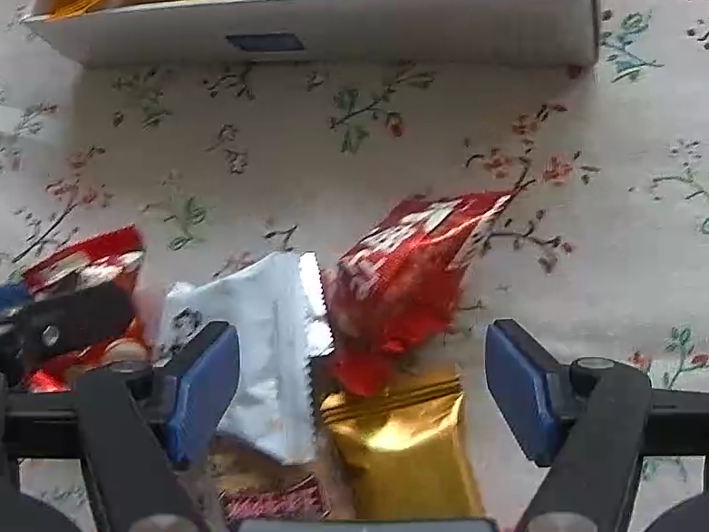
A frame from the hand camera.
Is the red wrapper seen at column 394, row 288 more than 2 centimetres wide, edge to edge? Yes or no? Yes
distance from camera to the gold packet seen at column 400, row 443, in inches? Approximately 7.4 inches
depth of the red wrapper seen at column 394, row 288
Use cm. Approximately 18.9 centimetres
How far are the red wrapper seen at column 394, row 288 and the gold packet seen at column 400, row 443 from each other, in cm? Approximately 4.7 centimetres
